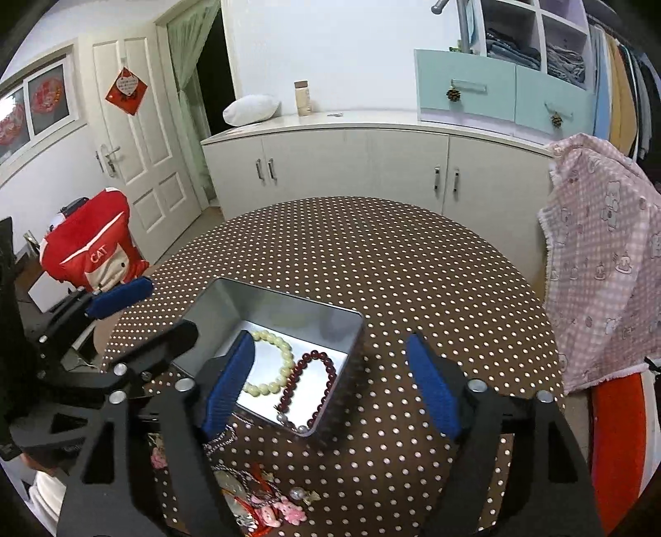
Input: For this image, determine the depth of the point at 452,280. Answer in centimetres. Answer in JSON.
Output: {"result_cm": 27.4}
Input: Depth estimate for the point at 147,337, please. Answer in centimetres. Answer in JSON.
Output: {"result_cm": 25.4}
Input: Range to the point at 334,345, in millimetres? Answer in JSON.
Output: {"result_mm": 218}
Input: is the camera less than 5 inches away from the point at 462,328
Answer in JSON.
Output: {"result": false}
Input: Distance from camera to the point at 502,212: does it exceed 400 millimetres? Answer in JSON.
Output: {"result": true}
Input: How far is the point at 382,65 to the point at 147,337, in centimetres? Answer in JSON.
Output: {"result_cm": 136.8}
